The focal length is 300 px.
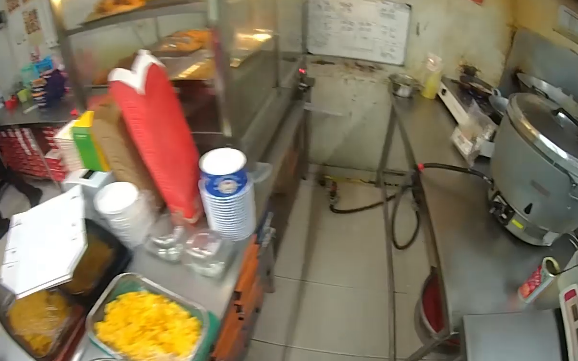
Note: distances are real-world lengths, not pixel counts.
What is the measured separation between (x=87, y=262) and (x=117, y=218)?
157 millimetres

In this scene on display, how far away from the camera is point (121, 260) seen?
705mm

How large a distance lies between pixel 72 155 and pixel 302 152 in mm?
1435

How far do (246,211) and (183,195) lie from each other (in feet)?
0.591

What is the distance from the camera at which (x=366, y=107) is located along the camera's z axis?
1.696 m

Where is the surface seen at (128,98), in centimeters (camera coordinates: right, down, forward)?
(-33.7, -17.7, 54.5)

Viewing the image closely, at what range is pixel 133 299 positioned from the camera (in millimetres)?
610

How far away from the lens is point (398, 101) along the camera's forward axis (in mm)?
1566

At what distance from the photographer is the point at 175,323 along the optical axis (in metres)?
0.589

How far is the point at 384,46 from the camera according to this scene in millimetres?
1499

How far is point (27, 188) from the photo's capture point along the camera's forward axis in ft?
6.011

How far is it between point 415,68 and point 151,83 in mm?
1459

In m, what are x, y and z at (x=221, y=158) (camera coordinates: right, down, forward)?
(-0.162, -0.053, 0.698)

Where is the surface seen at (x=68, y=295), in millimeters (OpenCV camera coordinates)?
(-585, 299, 580)

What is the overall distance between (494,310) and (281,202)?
1.338m

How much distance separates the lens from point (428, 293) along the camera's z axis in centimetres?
127.2

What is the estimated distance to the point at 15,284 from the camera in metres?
0.442

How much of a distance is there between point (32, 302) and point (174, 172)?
57.9 cm
